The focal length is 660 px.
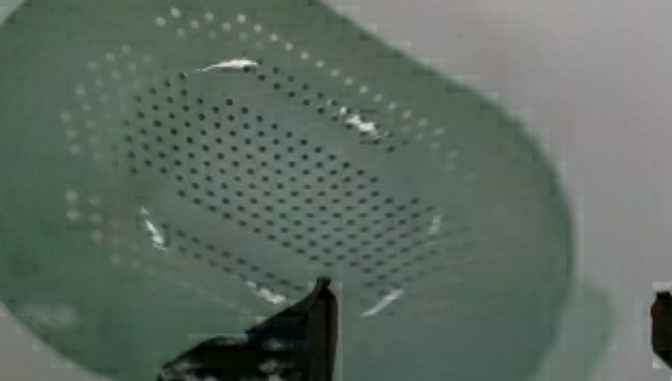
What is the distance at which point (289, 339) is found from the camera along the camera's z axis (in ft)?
0.407

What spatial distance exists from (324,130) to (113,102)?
0.097 meters

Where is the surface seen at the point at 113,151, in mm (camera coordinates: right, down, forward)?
(-102, -18, 310)

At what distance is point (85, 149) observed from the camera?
0.310 meters

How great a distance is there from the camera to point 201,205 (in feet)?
1.021

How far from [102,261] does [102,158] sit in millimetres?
48

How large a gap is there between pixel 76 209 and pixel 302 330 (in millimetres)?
219

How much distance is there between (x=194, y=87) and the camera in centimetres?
31.0

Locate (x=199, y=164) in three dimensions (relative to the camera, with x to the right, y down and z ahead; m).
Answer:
(-0.063, -0.012, 0.310)

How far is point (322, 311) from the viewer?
0.143 metres

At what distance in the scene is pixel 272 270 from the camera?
312 mm

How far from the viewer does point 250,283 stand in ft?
1.023

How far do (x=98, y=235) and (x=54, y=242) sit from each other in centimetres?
2.1

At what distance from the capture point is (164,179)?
12.23 inches

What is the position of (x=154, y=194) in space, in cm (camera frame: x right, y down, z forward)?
(-8.4, 0.2, 31.1)

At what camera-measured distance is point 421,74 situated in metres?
0.306
